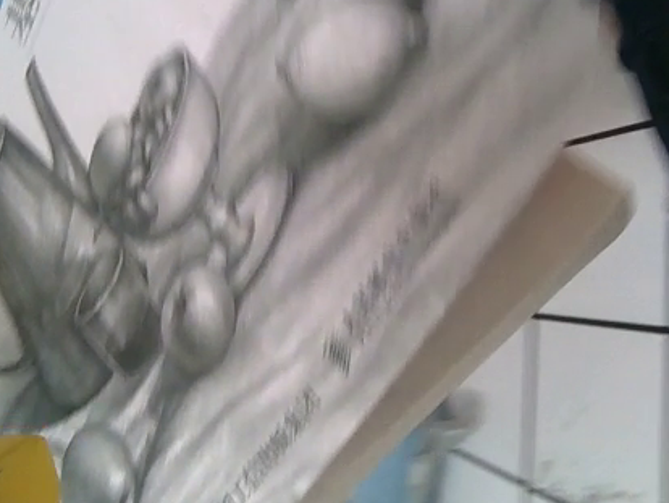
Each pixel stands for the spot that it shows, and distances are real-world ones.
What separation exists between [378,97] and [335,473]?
0.085 meters

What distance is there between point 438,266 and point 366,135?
3.1cm

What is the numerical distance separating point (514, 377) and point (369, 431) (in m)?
0.267

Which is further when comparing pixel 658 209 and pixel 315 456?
pixel 658 209

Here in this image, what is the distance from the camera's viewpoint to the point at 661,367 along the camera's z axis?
0.960ft

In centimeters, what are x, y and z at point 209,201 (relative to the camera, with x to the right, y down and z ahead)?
(-3.0, -1.2, 15.4)

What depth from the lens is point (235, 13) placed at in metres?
0.151

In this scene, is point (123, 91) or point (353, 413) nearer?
point (353, 413)

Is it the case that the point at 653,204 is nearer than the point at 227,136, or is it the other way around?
the point at 227,136

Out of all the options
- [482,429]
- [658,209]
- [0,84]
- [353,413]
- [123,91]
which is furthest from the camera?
[482,429]

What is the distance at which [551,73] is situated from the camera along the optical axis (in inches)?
4.26

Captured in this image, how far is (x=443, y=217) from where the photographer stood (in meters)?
0.123

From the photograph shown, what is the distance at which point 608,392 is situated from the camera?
0.322m

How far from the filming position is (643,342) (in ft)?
0.995

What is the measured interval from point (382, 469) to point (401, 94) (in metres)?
0.383

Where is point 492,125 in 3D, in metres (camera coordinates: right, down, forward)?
(0.029, -0.023, 0.117)

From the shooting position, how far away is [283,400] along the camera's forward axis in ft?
0.462

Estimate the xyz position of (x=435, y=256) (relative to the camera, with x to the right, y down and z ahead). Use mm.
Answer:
(20, 1, 124)

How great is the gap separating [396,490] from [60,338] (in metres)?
0.332

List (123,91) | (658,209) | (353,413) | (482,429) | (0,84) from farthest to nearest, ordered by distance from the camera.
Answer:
(482,429) → (658,209) → (0,84) → (123,91) → (353,413)

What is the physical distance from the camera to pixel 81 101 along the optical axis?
0.602 ft

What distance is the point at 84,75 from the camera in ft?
0.601
